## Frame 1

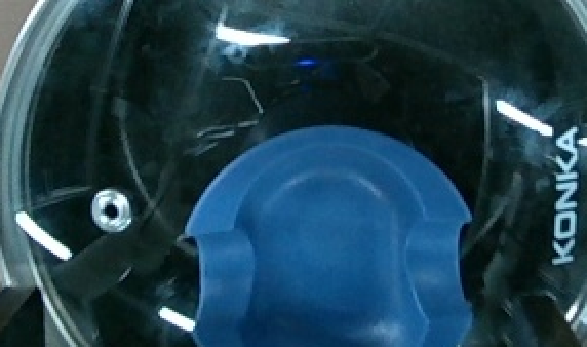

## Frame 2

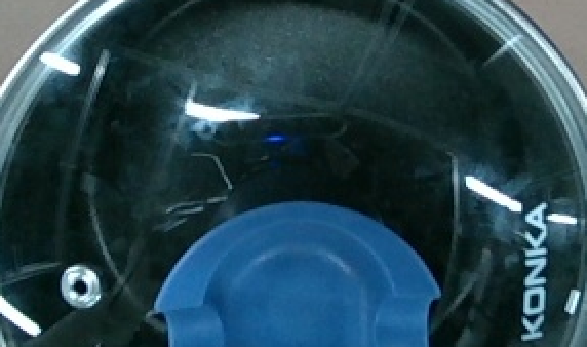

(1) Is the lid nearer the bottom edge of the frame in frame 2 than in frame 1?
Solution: yes
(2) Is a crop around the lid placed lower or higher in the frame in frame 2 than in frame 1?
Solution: lower
